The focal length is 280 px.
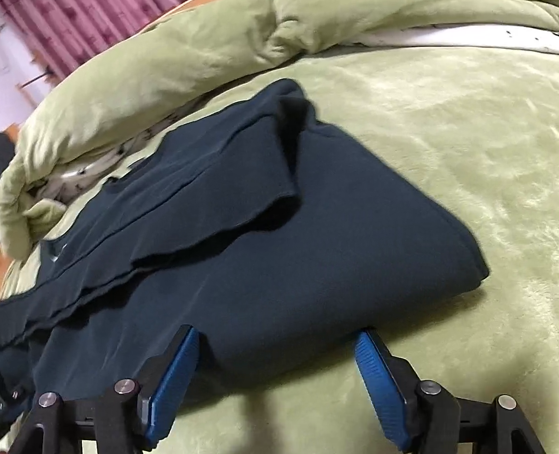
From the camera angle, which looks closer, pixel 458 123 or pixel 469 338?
pixel 469 338

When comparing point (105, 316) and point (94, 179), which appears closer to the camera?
point (105, 316)

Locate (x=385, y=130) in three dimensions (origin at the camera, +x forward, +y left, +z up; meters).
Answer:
(0.230, -0.093, 0.087)

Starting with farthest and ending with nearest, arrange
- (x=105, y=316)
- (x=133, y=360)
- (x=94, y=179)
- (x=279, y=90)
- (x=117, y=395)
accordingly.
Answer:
1. (x=94, y=179)
2. (x=279, y=90)
3. (x=105, y=316)
4. (x=133, y=360)
5. (x=117, y=395)

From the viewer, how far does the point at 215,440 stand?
12.0cm

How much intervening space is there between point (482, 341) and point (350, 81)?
12.84 inches

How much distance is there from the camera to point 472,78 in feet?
0.774

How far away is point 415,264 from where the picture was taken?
0.100 meters

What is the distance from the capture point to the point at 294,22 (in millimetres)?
422

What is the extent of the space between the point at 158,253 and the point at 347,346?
4.98 inches

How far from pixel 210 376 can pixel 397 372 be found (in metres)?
0.092

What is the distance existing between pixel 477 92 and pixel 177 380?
0.336 metres

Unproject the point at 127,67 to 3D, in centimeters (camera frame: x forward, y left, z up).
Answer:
(43.2, 28.9, 31.8)

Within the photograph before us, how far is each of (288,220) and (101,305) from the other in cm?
18.0

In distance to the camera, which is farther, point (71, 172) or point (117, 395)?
point (71, 172)

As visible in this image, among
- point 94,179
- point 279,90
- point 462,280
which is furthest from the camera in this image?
point 94,179

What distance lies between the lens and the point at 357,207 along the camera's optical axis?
12.3 centimetres

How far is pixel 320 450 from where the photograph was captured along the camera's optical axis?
0.325ft

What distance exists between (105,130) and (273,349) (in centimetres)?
55.1

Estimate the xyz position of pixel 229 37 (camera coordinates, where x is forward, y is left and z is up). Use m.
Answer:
(0.439, 0.091, 0.358)

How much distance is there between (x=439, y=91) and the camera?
24.1cm

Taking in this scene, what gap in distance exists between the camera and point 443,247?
0.098 meters

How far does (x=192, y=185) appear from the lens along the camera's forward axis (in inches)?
7.15
